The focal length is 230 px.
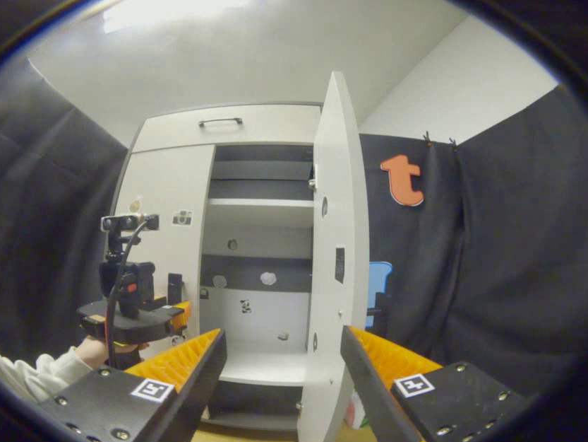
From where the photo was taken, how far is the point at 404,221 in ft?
2.83

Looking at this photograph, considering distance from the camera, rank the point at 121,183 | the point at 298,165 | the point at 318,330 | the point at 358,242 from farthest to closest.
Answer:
the point at 298,165
the point at 121,183
the point at 318,330
the point at 358,242

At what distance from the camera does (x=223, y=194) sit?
732 millimetres

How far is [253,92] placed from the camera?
1.64 metres

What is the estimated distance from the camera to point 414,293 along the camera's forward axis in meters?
0.77

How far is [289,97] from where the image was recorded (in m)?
1.72

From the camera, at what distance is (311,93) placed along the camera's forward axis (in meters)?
1.68

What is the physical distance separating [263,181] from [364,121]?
1.97m

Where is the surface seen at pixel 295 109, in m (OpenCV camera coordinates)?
(0.008, -0.333, 0.531)

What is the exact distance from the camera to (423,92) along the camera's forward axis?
127.4 centimetres

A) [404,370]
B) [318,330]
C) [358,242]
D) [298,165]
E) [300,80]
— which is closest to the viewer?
[404,370]

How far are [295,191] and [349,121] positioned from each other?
20.39 inches

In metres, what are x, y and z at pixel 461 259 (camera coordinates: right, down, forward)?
(0.759, 0.174, 0.800)

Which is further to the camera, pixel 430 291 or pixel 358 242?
pixel 430 291

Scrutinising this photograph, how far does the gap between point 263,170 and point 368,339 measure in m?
0.60

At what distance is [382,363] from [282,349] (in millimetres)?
667

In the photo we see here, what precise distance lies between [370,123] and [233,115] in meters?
1.95

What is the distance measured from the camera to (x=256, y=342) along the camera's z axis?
64.2 cm

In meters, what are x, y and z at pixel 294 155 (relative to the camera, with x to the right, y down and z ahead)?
(0.003, -0.186, 0.542)

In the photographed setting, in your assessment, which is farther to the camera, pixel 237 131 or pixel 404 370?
pixel 237 131

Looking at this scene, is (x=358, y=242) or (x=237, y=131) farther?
(x=237, y=131)

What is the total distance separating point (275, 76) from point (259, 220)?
155.7 centimetres

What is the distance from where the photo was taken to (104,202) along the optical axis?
0.79 m
